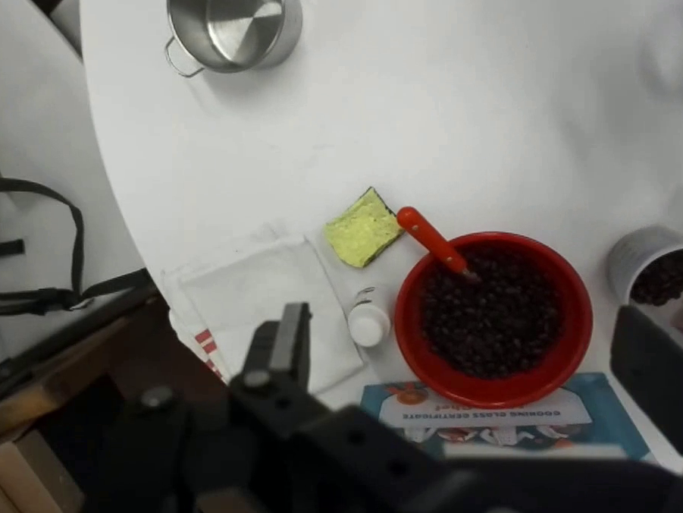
camera to the small pot at (234, 29) distance pls
(1) 50 cm (2) 97 cm
1
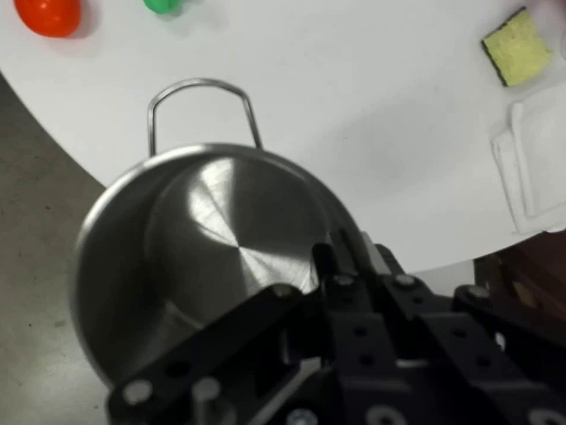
camera to the small pot at (242, 207) distance pls
(1) 32 cm (2) 19 cm
2
